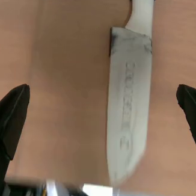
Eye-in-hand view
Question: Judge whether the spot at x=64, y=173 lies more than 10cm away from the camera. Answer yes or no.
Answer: Yes

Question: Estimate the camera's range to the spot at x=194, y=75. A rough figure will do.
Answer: 25cm

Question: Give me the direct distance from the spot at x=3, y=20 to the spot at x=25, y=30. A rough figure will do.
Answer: 3cm

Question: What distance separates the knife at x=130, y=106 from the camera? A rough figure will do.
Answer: 23cm

